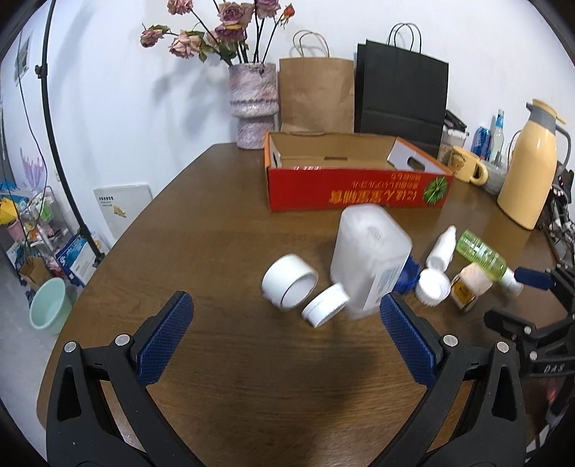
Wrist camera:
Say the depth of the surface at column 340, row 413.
0.114 m from the camera.
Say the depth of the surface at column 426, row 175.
0.291 m from the camera.
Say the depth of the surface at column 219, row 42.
0.383 m from the camera.
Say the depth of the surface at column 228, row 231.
0.285 m from the camera.
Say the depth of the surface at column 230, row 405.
0.120 m from the camera.
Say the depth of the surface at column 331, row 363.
0.149 m from the camera.
